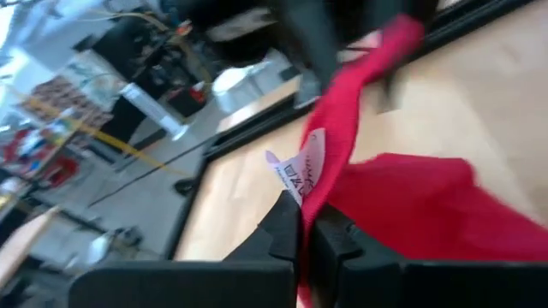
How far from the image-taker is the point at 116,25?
4010 mm

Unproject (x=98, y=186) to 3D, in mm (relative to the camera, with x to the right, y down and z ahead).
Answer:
(-2887, 488, 4453)

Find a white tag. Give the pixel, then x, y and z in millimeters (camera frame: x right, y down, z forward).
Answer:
(301, 167), at (9, 4, 95)

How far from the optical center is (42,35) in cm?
392.4

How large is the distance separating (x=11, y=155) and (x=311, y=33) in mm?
4514

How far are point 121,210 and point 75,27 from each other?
9.060ft

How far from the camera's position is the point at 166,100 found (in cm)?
431.1

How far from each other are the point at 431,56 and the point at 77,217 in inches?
119.43

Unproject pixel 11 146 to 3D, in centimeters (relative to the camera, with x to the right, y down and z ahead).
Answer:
(-323.8, -12.4, 335.8)

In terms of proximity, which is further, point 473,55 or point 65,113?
point 65,113

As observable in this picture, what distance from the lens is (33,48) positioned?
393.8 centimetres

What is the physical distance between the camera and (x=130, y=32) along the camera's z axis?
4112 mm

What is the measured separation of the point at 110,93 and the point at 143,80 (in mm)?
538

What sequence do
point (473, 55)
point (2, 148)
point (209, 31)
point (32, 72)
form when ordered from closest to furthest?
1. point (209, 31)
2. point (473, 55)
3. point (2, 148)
4. point (32, 72)

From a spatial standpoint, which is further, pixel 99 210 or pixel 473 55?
pixel 99 210

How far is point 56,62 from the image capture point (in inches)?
159.76

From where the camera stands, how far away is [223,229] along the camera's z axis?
51.5 cm

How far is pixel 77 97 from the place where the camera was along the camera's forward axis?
4.127 m
